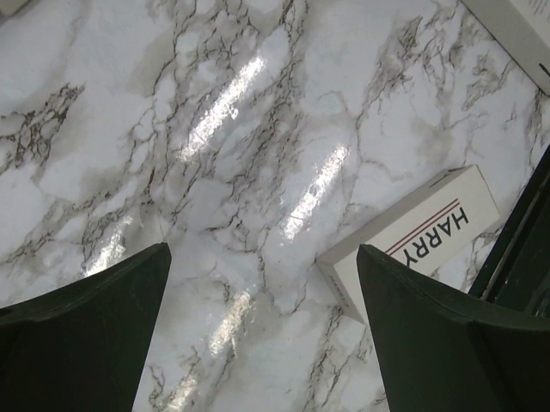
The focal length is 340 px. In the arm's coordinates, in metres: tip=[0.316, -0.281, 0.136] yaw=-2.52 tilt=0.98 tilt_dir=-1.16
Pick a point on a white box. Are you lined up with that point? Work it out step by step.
White box: at (426, 227)
Spot straight below the gripper: (224, 244)
Offset right in the picture ≈ 0.164 m
Offset up in the picture ≈ 0.012 m
Picture right, in the arm's axes = (cos(yaw), sin(yaw)) = (cos(-2.52), sin(-2.52)) = (-0.813, -0.582)
Picture up, in the arm's axes = (-sin(yaw), cos(yaw)) = (0.582, -0.813)
Move = offset right × picture right + offset up × picture up = 0.164 × (-0.813, -0.582) + 0.012 × (0.582, -0.813) = (-0.126, -0.105) m
Target = tip + move = (0.316, -0.281) + (-0.126, -0.105) = (0.190, -0.386) m
Length of the move = √((-0.126)² + (-0.105)²) = 0.164 m
Lined up (within 0.02 m)? 0.164 ≥ 0.02, so no
